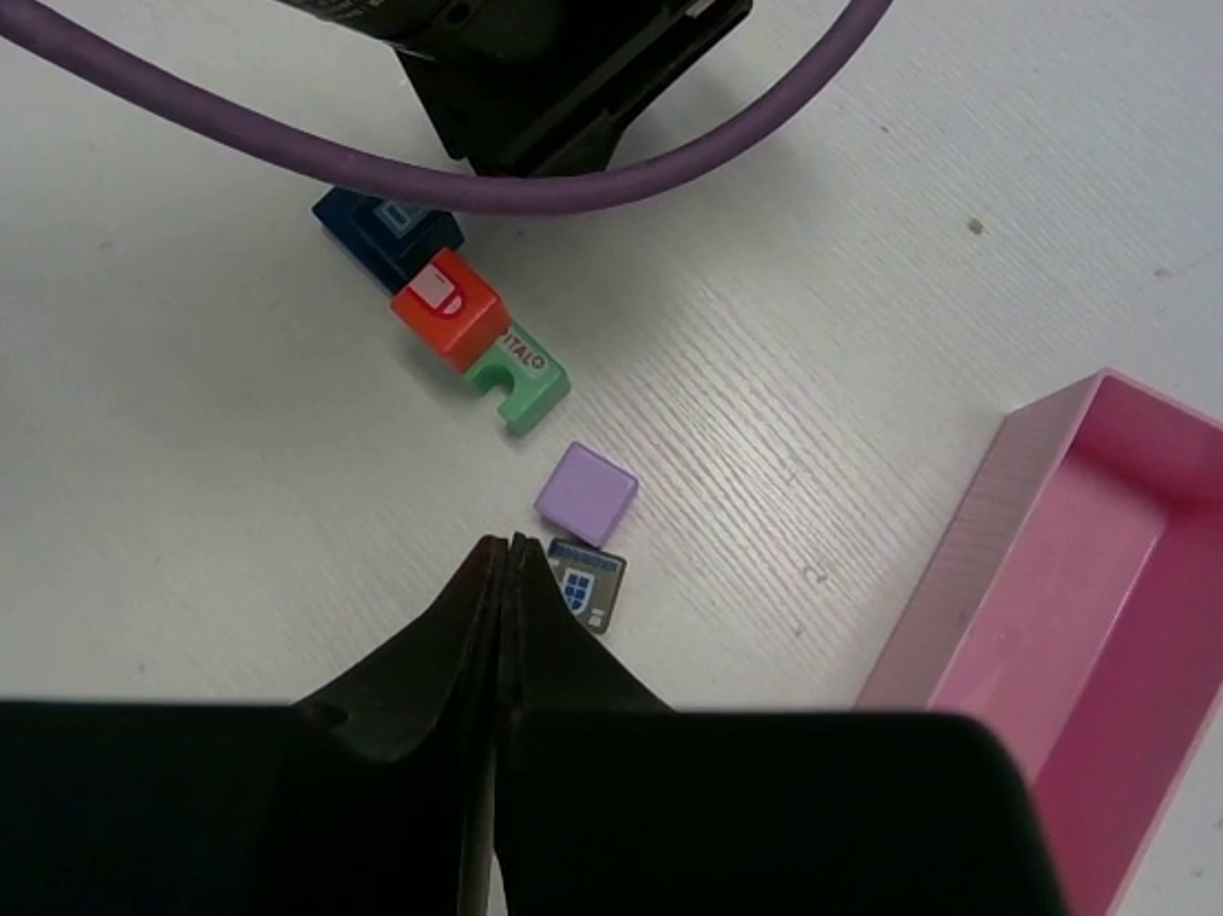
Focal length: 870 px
[request] Would light from a torch held at the purple block at pixel (x=588, y=493) have to travel right or left across the picture to reach the blue block at pixel (x=394, y=239)?
[reply] Left
[request] If the photo were mistakenly rotated 180 degrees and then flipped top-to-bottom, which side of centre would the pink tray at pixel (x=1080, y=614) be on, left or right?
[reply] Left
[request] Going from the top of the image toward the bottom, which do you get to later: the blue block at pixel (x=394, y=239) or the purple block at pixel (x=588, y=493)?
[reply] The purple block
